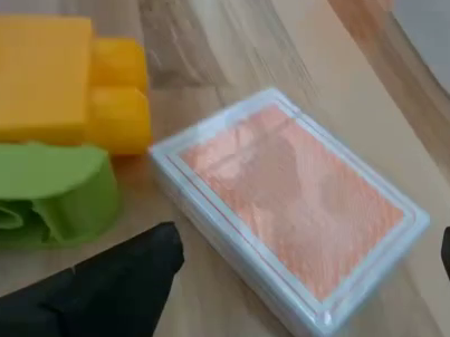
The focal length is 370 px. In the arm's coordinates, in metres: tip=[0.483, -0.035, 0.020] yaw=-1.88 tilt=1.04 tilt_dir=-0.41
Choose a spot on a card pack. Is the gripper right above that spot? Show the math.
Card pack: pixel (287, 225)
Spot straight below the gripper: (304, 258)
Error right in the image ≈ -0.006 m
Error up in the image ≈ 0.012 m
Image right, in the arm's axes = (cos(yaw), sin(yaw)) = (cos(-1.88), sin(-1.88)) = (-0.304, -0.953)
Image up, in the arm's axes = (-sin(yaw), cos(yaw)) = (0.953, -0.304)
Move = error right * image right + error up * image up = -0.006 * (-0.304, -0.953) + 0.012 * (0.953, -0.304) = (0.013, 0.002) m
New position = tip + move = (0.483, -0.035) + (0.013, 0.002) = (0.496, -0.033) m
Distance to move = sqrt(0.013^2 + 0.002^2) = 0.013 m
Lined up (within 0.02 m)? 0.013 < 0.02, so yes
